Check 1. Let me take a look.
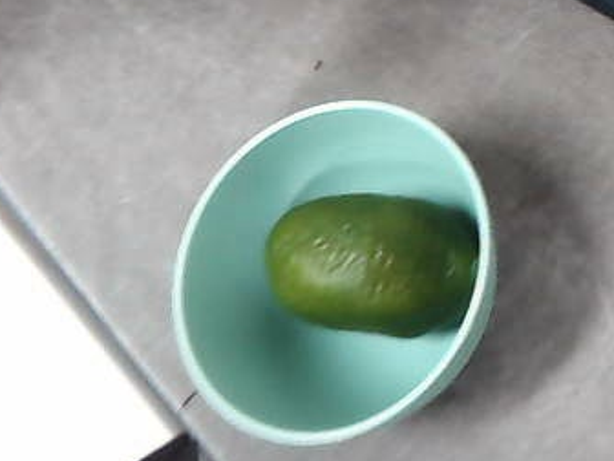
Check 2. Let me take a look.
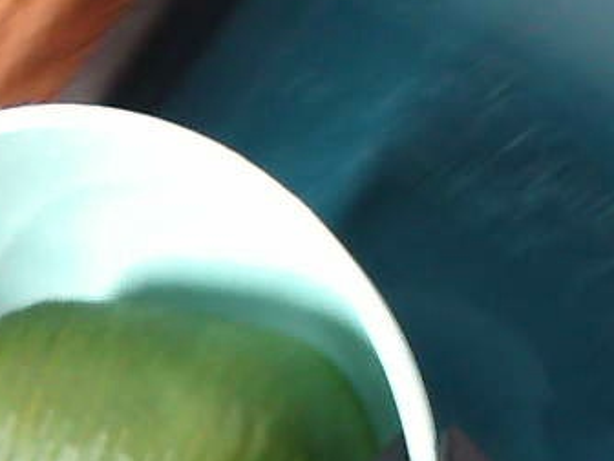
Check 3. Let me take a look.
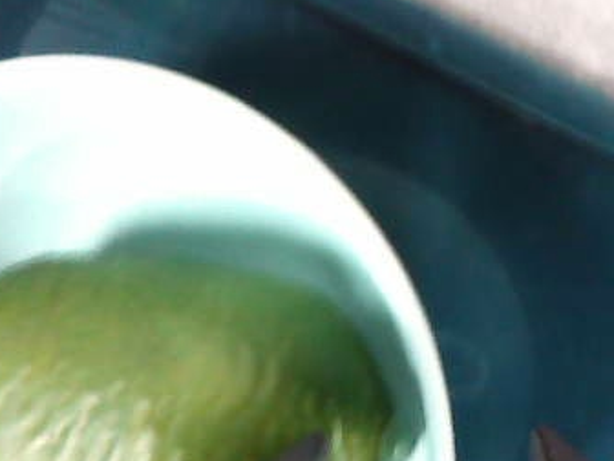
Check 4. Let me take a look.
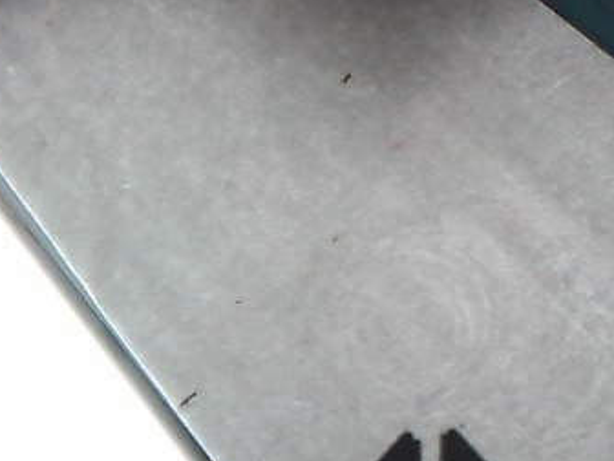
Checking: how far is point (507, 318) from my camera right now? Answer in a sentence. Measured from the camera, point (507, 318) is 32.0 centimeters away.
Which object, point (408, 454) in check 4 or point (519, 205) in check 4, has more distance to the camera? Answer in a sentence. When point (408, 454) in check 4 and point (519, 205) in check 4 are compared by camera distance, the farther is point (519, 205) in check 4.
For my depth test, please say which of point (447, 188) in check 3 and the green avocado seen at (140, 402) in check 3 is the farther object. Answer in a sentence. In terms of distance to the camera, between point (447, 188) in check 3 and the green avocado seen at (140, 402) in check 3 the larger belongs to point (447, 188) in check 3.
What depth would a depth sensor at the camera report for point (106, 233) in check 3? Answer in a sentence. Point (106, 233) in check 3 lies at roughly 16.8 centimeters from the camera.
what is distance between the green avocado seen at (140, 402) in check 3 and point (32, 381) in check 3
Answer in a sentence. distance from the green avocado seen at (140, 402) in check 3 to point (32, 381) in check 3 is roughly 1.9 centimeters
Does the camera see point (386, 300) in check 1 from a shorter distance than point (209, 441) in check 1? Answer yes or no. yes
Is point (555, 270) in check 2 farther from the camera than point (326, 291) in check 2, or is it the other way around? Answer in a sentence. Between point (555, 270) in check 2 and point (326, 291) in check 2, the greater distance from the camera belongs to point (555, 270) in check 2.
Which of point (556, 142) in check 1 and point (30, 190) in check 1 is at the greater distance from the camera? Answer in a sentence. Checking point (556, 142) in check 1 against point (30, 190) in check 1, the farther from the camera turns out to be point (30, 190) in check 1.
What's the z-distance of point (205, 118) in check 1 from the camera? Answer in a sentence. The camera depth at point (205, 118) in check 1 is 40.9 centimeters.
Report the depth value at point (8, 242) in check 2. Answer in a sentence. The z-distance from the camera to point (8, 242) in check 2 is 15.6 centimeters.
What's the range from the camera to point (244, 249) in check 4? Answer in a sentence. Point (244, 249) in check 4 sits 37.3 centimeters from the camera.
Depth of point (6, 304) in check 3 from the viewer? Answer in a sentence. Along the camera's viewing axis, point (6, 304) in check 3 is 14.6 centimeters out.
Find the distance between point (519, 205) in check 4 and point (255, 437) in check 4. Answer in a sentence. A string stretched from point (519, 205) in check 4 to point (255, 437) in check 4 would measure 14.6 centimeters.
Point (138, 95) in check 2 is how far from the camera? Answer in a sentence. Point (138, 95) in check 2 lies at roughly 28.5 centimeters from the camera.
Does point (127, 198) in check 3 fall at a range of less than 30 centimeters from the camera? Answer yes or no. yes
